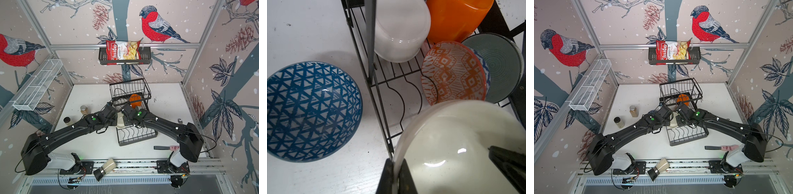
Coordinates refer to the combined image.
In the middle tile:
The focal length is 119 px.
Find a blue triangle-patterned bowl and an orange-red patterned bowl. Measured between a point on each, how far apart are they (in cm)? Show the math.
Blue triangle-patterned bowl: pixel (305, 111), depth ≈ 18.2 cm
Orange-red patterned bowl: pixel (453, 71), depth ≈ 19.6 cm
Offset across the image ≈ 24.2 cm
Depth offset = 19.6 − 18.2 = 1.4 cm
Total distance = √(offset across the image² + depth offset²) = √(24.2² + 1.4²) = 24.2 cm
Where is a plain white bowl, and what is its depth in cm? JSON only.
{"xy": [455, 148], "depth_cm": 12.7}
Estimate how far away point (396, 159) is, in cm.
7.8
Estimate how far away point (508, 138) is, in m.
0.105
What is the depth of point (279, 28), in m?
0.222
